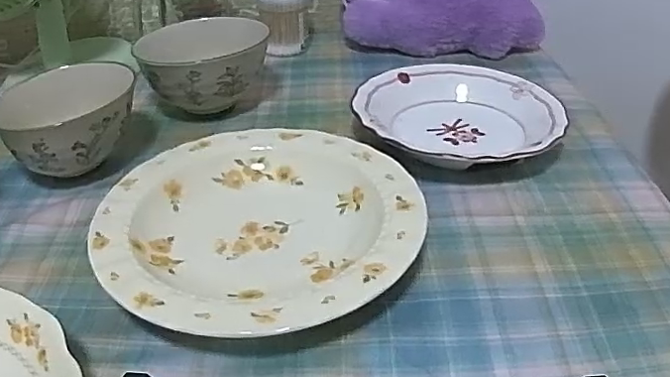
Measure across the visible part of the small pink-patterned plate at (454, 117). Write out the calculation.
True size: about 17.2 cm
Edge pixels: (351, 105), (566, 128)
Apparent size = sqrt((566 - 351)^2 + (128 - 105)^2) = 216 px
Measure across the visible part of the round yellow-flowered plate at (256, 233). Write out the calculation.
True size: about 20.1 cm
Edge pixels: (89, 248), (426, 217)
Apparent size = sqrt((426 - 89)^2 + (248 - 217)^2) = 338 px
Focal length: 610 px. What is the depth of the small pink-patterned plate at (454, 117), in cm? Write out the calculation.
Distance from the camera = focal length * true size / apparent size = 610 * 17.2 / 216 = 48.6 cm
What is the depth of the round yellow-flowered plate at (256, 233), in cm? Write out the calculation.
Distance from the camera = focal length * true size / apparent size = 610 * 20.1 / 338 = 36.3 cm
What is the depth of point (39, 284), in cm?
35.6
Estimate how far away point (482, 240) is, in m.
0.394
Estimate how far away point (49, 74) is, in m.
0.472
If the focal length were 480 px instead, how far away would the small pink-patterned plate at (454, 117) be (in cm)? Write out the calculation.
Distance from the camera = focal length * true size / apparent size = 480 * 17.2 / 216 = 38.2 cm
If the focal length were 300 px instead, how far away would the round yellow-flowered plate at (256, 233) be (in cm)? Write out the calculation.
Distance from the camera = focal length * true size / apparent size = 300 * 20.1 / 338 = 17.8 cm
